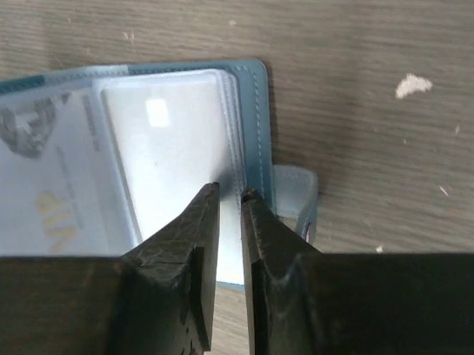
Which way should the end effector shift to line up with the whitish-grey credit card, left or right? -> left
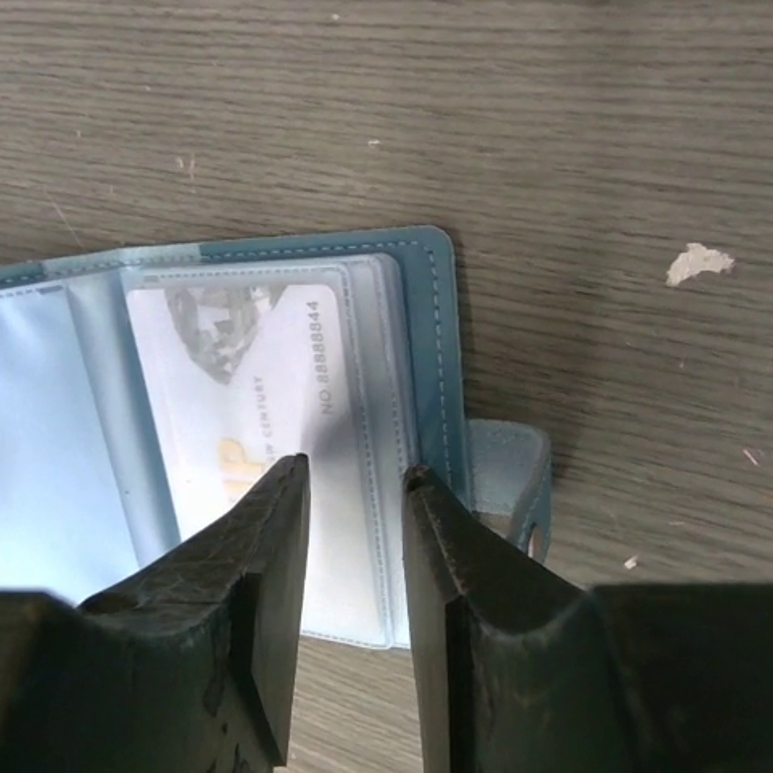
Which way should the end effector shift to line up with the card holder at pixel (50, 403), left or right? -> left
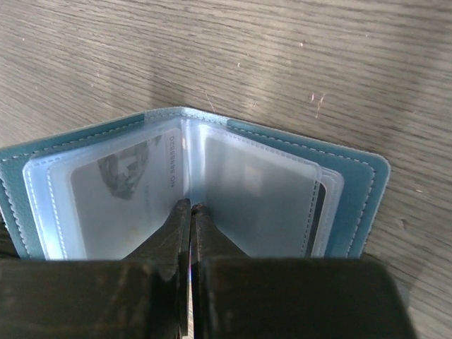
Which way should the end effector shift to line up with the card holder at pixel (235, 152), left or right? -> right
